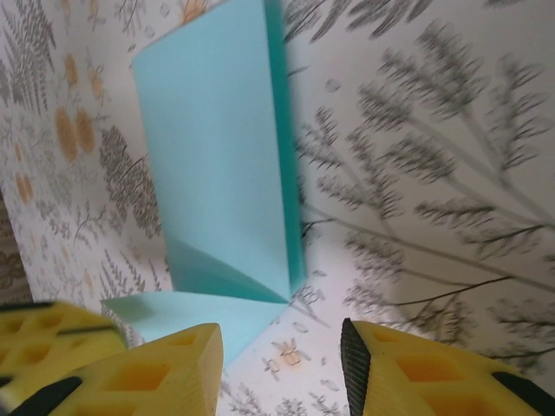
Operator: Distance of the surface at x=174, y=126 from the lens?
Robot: ~5.9 inches.
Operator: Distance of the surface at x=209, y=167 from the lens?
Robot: ~5.5 inches.
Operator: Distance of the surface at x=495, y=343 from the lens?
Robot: ~3.2 inches.
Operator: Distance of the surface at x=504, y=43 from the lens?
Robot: ~2.7 inches.
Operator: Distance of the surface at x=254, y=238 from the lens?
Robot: ~5.1 inches.
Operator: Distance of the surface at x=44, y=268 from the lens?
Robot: ~16.9 inches.
